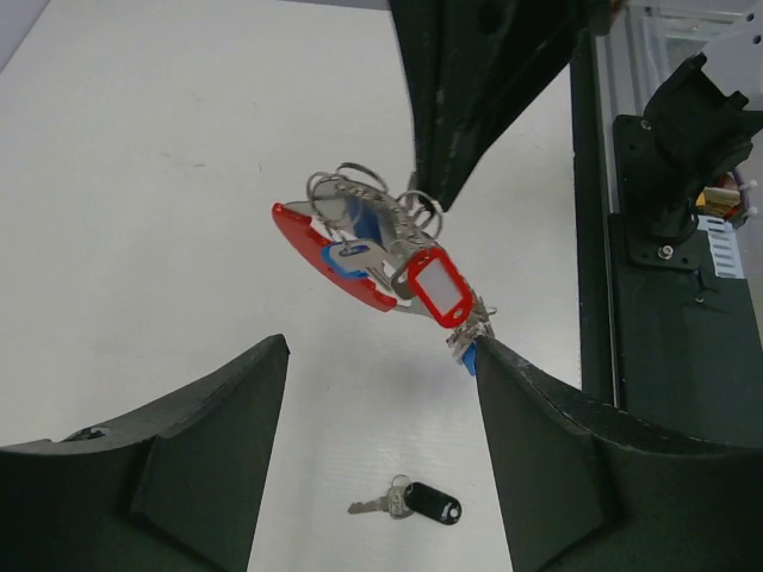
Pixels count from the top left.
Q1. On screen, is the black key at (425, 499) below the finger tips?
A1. Yes.

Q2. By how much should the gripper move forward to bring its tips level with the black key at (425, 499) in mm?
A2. 27 millimetres.

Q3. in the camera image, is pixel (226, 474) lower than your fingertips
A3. Yes.

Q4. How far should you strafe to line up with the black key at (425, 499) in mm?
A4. Right by 34 millimetres.

